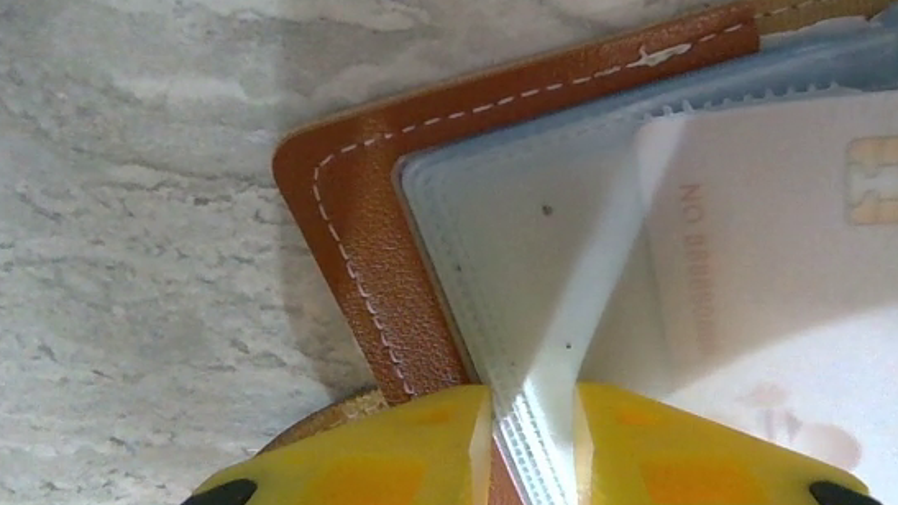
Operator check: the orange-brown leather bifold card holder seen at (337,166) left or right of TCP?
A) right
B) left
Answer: B) left
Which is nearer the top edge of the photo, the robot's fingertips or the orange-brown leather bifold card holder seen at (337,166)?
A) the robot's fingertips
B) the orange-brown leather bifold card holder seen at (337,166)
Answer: B) the orange-brown leather bifold card holder seen at (337,166)
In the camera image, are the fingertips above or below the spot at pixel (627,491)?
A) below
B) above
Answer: B) above
